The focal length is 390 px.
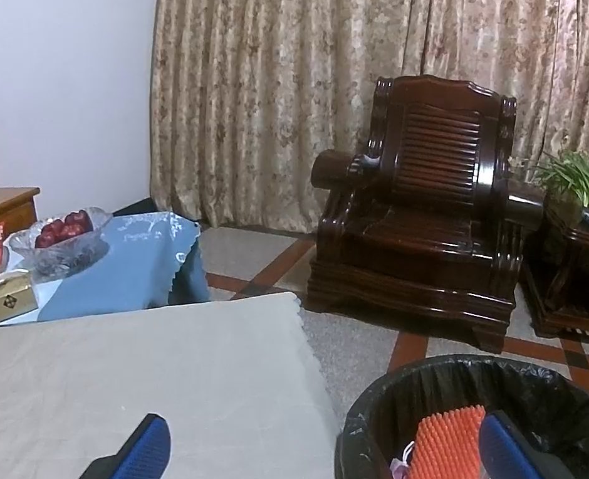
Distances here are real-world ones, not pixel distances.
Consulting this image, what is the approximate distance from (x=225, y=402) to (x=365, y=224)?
1.12 metres

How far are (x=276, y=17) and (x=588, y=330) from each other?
229.4cm

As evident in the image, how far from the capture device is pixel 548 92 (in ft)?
5.00

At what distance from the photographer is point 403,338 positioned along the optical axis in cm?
136.2

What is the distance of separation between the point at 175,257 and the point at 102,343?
52.9 centimetres

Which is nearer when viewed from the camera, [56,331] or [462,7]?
[56,331]

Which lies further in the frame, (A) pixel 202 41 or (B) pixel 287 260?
(A) pixel 202 41

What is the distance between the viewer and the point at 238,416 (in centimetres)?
40.6

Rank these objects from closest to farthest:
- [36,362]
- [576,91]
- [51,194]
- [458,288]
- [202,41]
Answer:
[36,362]
[458,288]
[576,91]
[51,194]
[202,41]

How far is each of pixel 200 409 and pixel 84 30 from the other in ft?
7.47

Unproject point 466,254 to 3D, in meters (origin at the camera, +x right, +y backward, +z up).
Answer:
(0.591, -1.236, -0.039)

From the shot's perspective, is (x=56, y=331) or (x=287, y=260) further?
(x=287, y=260)

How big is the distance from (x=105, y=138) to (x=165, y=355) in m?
2.09

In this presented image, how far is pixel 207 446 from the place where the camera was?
1.185 ft

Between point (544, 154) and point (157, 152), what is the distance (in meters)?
2.38

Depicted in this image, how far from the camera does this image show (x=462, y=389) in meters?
0.44

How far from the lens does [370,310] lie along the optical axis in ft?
5.07

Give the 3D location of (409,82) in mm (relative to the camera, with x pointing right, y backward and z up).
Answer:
(544, -1736, 797)

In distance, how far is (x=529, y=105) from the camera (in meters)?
1.62

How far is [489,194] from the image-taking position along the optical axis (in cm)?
162.0

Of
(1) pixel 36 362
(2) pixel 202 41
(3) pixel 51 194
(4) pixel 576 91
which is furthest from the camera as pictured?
(2) pixel 202 41

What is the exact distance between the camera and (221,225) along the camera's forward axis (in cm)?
252.6

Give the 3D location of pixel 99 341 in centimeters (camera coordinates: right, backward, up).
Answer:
(-30.9, -53.1, -14.6)
